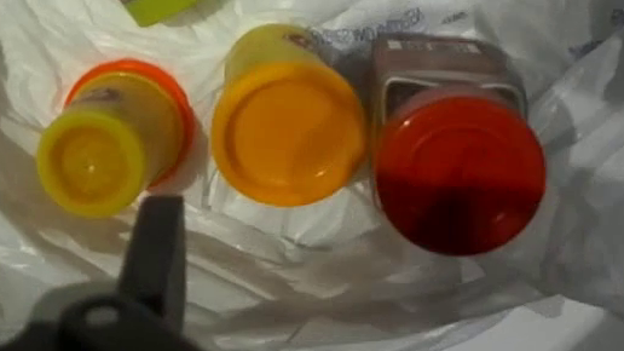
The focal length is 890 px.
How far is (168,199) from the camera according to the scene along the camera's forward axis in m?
0.15

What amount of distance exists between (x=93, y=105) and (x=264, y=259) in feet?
0.30

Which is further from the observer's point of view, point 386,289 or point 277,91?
point 386,289

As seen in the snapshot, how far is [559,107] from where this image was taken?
0.32 m

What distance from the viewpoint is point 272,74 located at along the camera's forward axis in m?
0.27

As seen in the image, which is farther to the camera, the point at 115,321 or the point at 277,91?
the point at 277,91

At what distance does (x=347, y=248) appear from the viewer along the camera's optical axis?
0.34 metres

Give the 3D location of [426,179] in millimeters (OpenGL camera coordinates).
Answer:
(29, -1, -231)

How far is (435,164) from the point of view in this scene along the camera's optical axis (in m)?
0.23

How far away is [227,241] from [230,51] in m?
0.07

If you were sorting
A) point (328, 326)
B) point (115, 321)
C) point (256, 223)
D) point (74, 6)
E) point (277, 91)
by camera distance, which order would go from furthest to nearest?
1. point (256, 223)
2. point (74, 6)
3. point (328, 326)
4. point (277, 91)
5. point (115, 321)

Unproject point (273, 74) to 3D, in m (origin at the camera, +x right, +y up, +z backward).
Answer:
(-0.012, 0.031, -0.270)

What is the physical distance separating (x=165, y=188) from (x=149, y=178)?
4.3cm

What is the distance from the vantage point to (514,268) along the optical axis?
0.957 ft

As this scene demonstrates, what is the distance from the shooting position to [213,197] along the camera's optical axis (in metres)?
0.35

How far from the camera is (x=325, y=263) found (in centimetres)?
33.7

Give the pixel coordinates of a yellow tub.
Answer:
[98, 148]

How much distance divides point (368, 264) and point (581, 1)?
0.389 ft

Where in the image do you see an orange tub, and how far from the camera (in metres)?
[290,128], 0.277 metres
